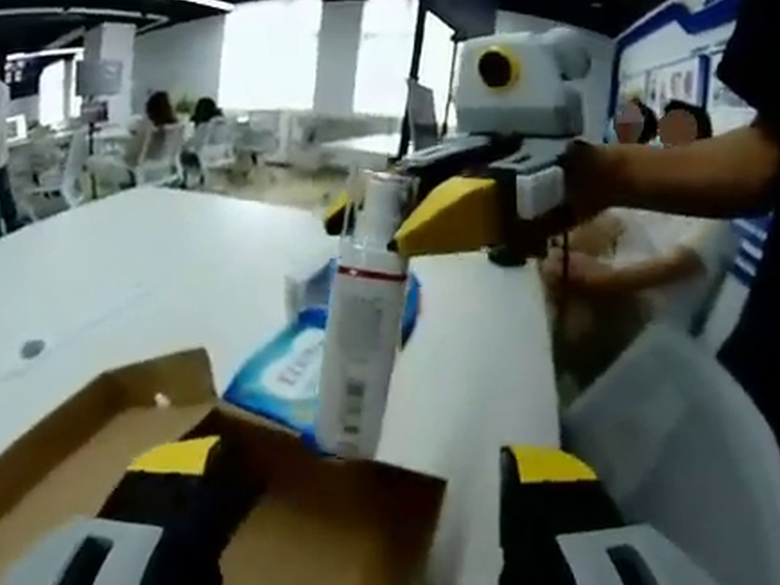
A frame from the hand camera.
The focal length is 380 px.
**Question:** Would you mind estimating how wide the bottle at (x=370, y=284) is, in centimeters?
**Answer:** 2.8 cm

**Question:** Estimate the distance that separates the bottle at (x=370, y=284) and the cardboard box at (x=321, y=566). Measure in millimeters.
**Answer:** 210 mm

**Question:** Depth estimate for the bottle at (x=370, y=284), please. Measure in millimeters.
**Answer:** 143 mm

